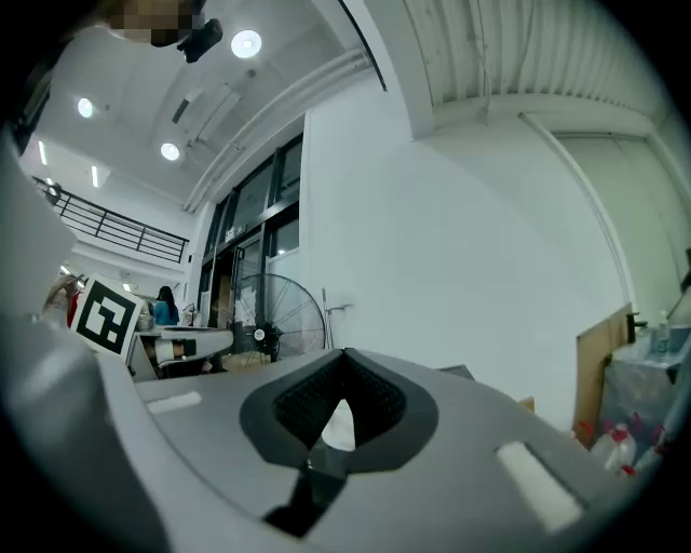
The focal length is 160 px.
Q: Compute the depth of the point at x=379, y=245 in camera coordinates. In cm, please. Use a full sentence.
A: The camera is separated from the point at x=379, y=245 by 101.4 centimeters.
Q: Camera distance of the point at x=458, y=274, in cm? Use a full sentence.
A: From the lens, the point at x=458, y=274 is about 76.8 centimeters away.
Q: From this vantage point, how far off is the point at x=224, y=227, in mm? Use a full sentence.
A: From the lens, the point at x=224, y=227 is about 3102 millimeters away.
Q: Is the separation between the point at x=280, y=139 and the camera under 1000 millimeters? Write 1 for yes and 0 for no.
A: 0
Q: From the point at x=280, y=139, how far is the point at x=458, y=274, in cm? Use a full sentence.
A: A string stretched from the point at x=280, y=139 to the point at x=458, y=274 would measure 369.4 centimeters.
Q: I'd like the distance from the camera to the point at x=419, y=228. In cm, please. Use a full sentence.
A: From the viewpoint of this photo, the point at x=419, y=228 is 91.8 centimeters away.
